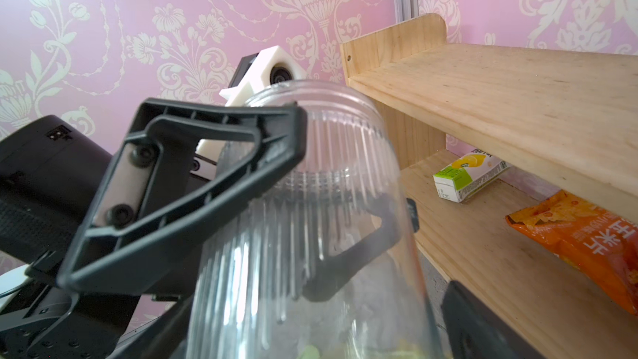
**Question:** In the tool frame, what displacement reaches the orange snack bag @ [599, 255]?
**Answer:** 29.7 cm to the right; 12.1 cm down; 13.3 cm forward

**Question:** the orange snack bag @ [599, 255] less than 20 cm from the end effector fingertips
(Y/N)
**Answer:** N

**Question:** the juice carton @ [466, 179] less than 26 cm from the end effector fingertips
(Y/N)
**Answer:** N

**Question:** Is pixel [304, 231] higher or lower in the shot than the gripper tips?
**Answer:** higher

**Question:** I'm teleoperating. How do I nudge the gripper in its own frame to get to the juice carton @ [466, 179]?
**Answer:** 23.2 cm to the right; 12.5 cm down; 28.5 cm forward

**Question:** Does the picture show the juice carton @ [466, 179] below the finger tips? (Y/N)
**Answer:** N

